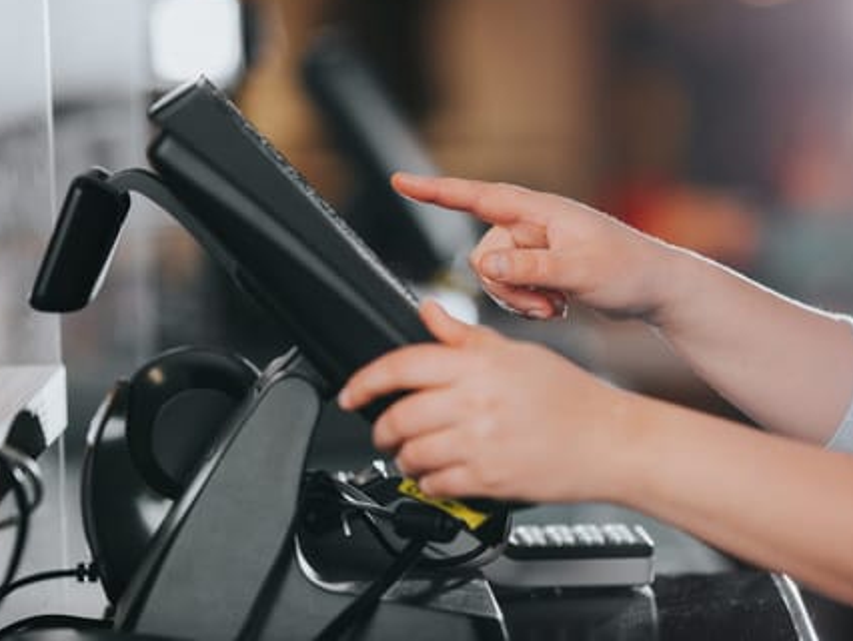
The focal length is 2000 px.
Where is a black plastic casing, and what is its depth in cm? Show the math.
Location: (281, 235)
Edges: (165, 99), (381, 407)
Size in pixels = sqrt((381 - 165)^2 + (407 - 99)^2) = 376 px
Physical size ≈ 22.8 cm
Distance from the camera = focal length * physical size / size in pixels = 2000 * 22.8 / 376 = 121.3 cm
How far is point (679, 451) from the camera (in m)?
1.19
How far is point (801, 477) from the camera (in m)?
1.20
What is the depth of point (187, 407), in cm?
134.4
